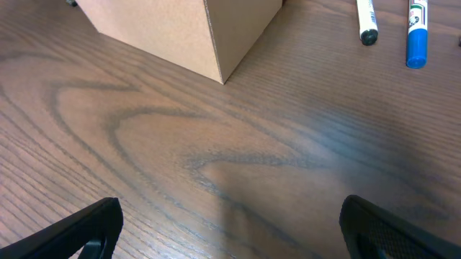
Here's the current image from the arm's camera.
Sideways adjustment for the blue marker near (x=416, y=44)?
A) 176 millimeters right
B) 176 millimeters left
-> A) 176 millimeters right
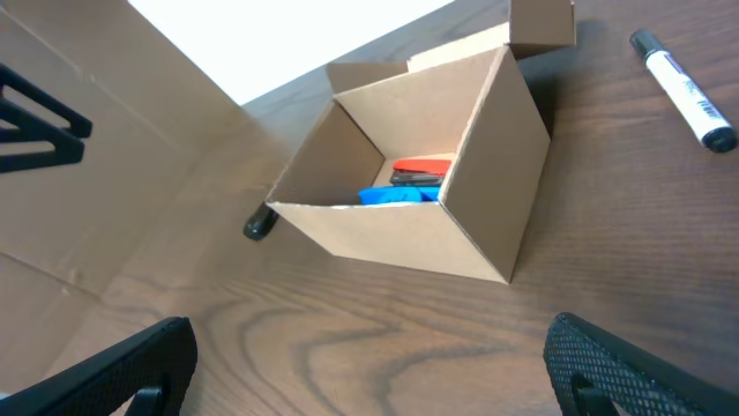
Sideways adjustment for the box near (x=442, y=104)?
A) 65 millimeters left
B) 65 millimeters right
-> B) 65 millimeters right
